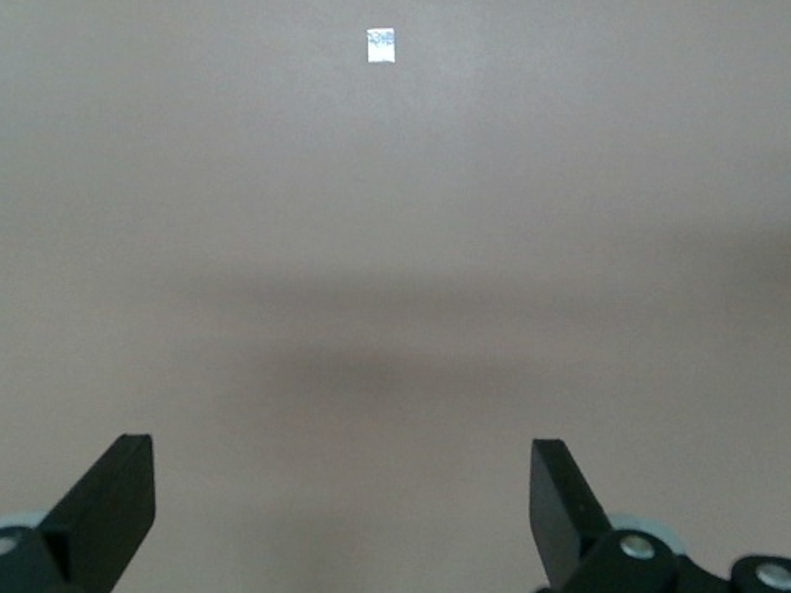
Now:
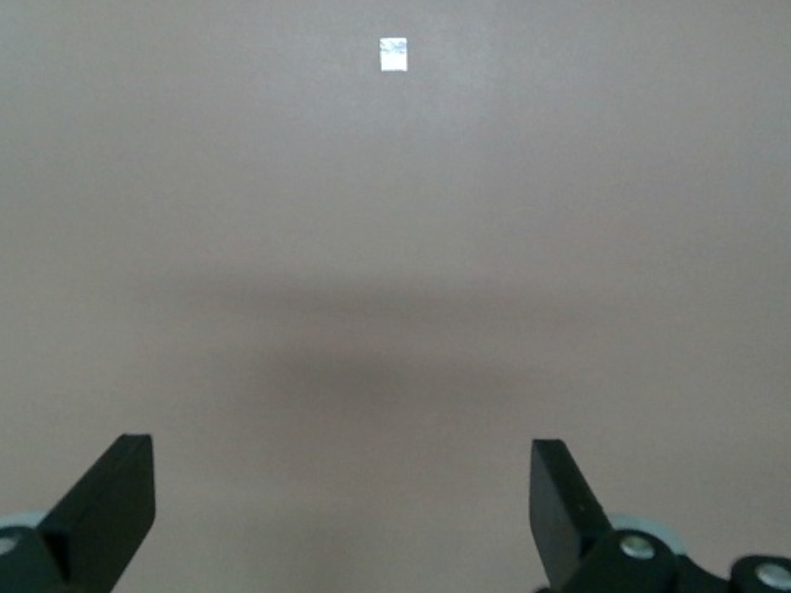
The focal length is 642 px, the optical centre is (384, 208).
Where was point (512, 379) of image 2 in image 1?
[505, 371]
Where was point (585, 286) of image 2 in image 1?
[578, 277]
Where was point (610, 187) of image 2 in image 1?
[602, 177]
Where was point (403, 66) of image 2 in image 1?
[391, 57]
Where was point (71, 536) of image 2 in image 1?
on the gripper
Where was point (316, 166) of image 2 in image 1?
[304, 159]
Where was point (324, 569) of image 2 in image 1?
[319, 564]
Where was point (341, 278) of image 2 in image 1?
[331, 272]
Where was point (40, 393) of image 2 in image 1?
[32, 391]
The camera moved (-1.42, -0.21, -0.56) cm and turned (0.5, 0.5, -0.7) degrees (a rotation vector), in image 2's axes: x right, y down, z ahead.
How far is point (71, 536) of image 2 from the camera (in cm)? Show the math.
Same point in image 1: it moves with the camera, so can't triangulate
Depth by eye ~ 11.3 cm
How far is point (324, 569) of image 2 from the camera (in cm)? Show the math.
Same point in image 1: (319, 564)
Lens distortion: small
Without the rotation = (319, 564) rotated by (-0.5, -0.5, 0.7) degrees = (309, 571)
Shift in x = 309 - 324 = -15 px
Pixels from centre = 309 - 384 = -75 px
Depth = (focal length * move right - pixels from centre * move ahead) / shift = (642 * (-1.42) - (-75) * (-0.56)) / (-15) = (-911.64 - 42) / (-15) = -953.64 / (-15) = 63.6 cm
